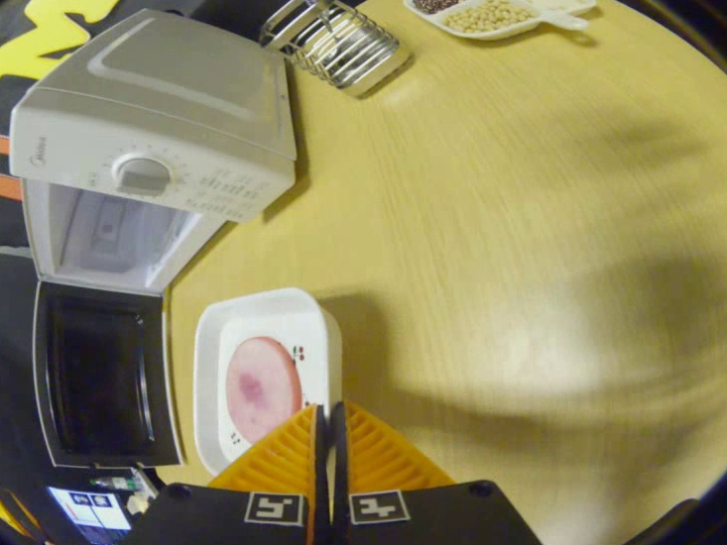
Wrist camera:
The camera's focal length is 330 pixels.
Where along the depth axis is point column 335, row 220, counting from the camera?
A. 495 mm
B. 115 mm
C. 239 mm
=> C.
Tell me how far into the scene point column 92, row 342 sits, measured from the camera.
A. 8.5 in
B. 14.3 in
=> B.
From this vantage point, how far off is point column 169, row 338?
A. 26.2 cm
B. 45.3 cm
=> B.
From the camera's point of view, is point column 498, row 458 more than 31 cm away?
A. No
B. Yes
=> A.
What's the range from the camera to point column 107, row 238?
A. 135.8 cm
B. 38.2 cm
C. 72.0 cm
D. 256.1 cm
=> B.
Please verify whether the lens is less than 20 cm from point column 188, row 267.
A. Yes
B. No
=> B.
